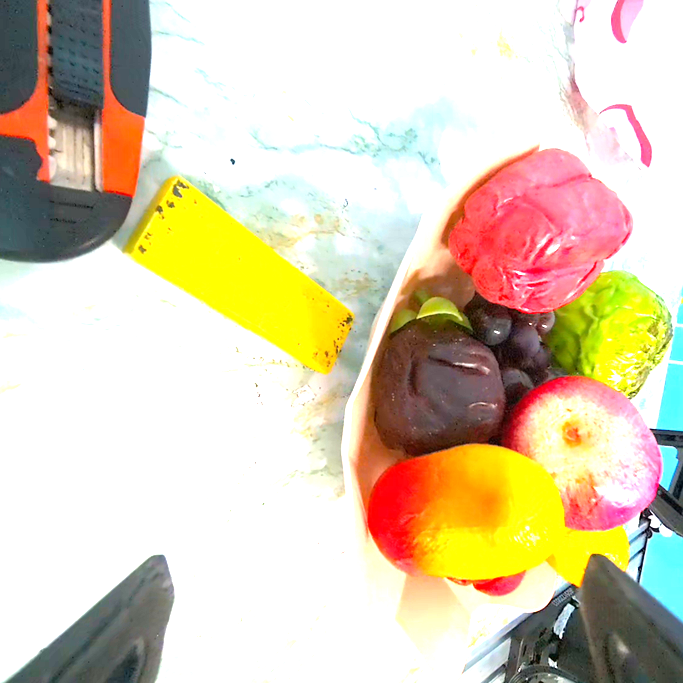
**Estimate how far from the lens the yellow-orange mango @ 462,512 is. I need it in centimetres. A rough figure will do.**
14 cm

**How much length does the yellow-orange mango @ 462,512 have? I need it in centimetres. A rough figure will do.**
7 cm

